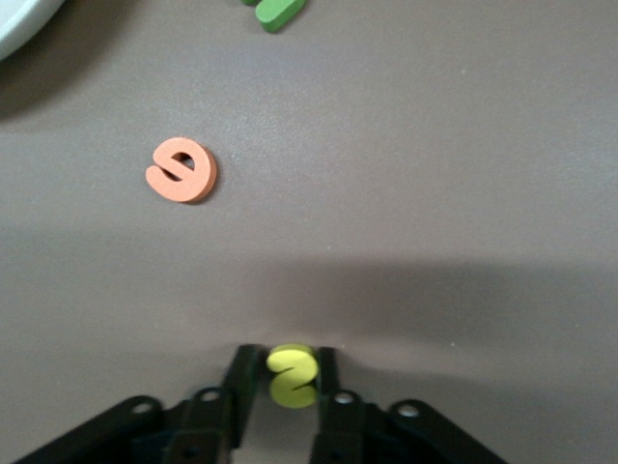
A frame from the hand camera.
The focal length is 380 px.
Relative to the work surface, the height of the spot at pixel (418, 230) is 0.0 cm.
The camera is 15.7 cm above the work surface.
